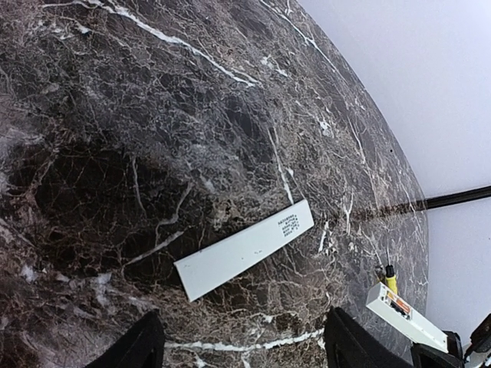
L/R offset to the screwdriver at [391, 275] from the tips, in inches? right 9.8 in
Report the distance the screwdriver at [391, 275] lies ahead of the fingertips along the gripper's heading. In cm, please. 21.6 cm
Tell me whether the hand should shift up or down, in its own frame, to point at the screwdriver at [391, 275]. down
